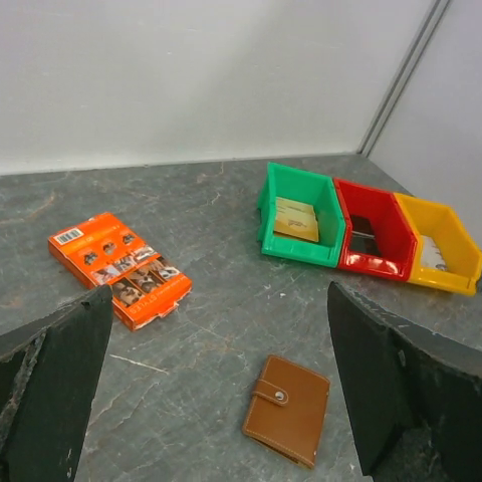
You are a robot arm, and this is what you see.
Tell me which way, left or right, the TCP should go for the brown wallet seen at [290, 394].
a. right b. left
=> a
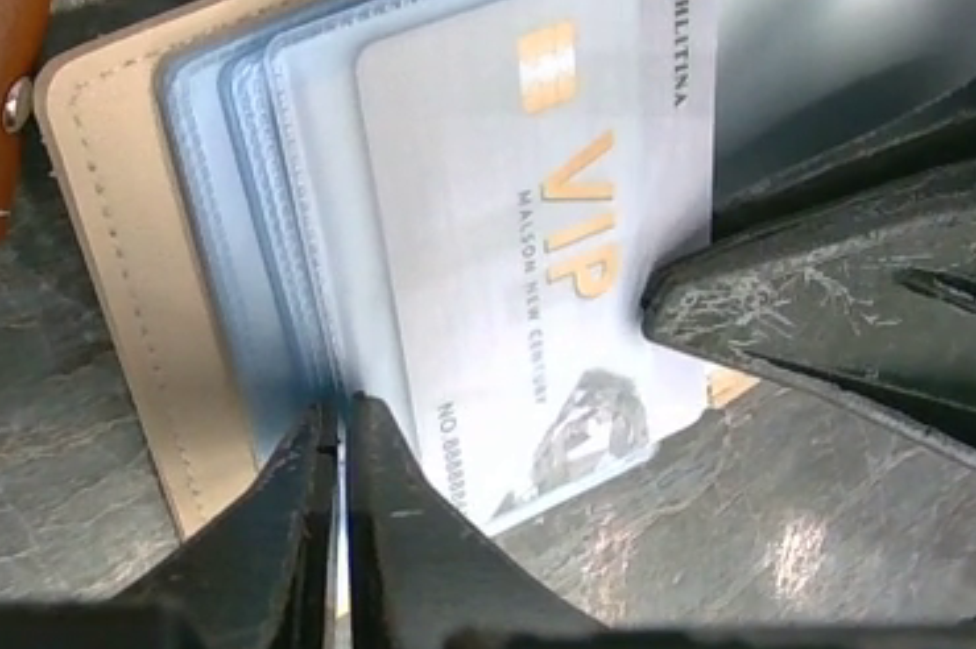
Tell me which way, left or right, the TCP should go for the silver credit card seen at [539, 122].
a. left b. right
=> b
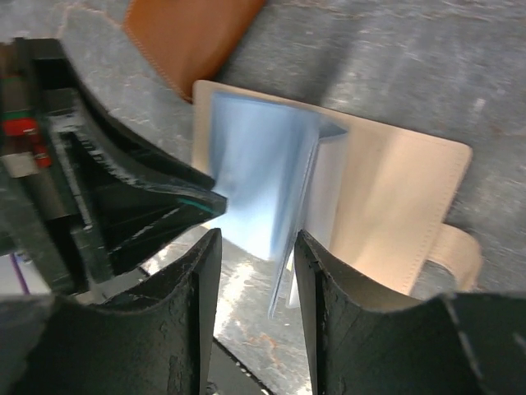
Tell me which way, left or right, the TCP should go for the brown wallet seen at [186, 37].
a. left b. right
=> a
